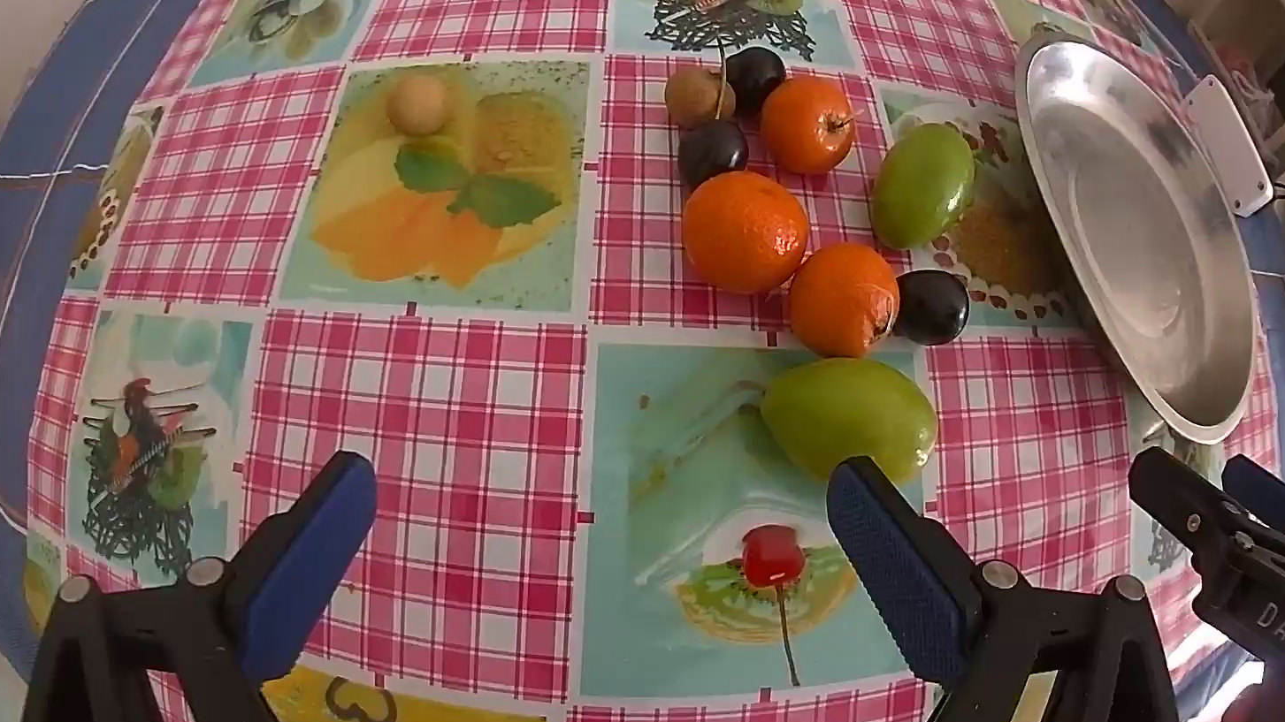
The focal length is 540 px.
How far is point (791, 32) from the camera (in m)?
0.230
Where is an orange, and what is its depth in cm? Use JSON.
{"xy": [743, 227], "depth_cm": 15.5}
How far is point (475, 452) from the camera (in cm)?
16.5
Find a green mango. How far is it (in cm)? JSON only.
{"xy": [831, 410], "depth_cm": 13.9}
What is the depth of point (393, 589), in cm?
14.8
